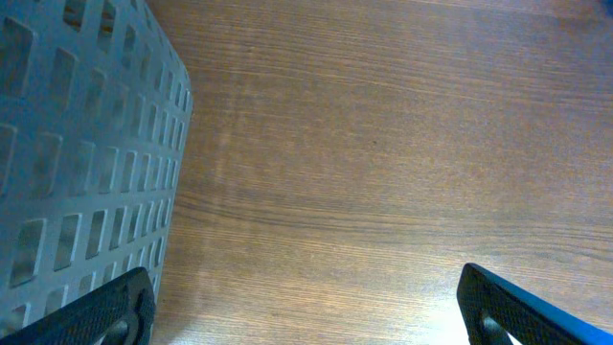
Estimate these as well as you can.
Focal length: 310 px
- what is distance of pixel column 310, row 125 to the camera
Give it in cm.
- 34.7 cm
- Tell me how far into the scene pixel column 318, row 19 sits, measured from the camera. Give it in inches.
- 14.0 in
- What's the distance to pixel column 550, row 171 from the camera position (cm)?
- 34.3 cm
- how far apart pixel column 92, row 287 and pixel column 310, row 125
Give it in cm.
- 24.2 cm
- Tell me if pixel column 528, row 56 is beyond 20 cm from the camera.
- yes
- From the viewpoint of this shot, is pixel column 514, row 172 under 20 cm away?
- no
